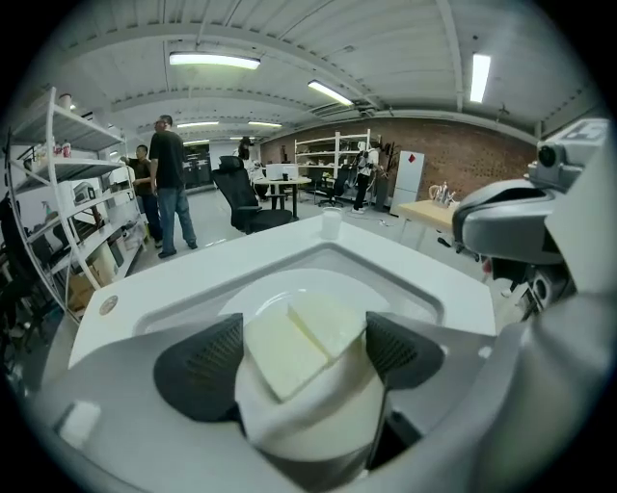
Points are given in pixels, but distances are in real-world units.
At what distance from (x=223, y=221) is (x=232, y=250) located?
2195mm

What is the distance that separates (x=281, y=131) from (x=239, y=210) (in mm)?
4514

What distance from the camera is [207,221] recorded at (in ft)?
6.751

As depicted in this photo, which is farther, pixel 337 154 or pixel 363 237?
pixel 337 154

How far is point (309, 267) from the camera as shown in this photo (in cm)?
19.6

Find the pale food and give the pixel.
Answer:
[298,337]

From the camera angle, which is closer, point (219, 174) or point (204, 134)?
point (219, 174)

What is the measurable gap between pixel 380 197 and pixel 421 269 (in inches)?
109.02

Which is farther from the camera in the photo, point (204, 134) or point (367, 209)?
point (204, 134)

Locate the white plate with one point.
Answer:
[259,289]

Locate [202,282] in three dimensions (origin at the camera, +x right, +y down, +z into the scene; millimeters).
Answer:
(-148, 53, 175)

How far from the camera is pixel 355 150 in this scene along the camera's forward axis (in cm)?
263.7

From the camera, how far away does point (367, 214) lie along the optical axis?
242.9 centimetres

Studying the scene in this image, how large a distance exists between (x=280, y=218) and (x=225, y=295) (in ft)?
3.209

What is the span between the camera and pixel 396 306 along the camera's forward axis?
139 mm

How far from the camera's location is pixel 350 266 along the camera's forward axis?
0.201 m

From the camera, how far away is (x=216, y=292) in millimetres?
144

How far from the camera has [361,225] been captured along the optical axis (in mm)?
1954

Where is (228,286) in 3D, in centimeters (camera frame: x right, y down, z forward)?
(-9.3, 4.8, 15.3)
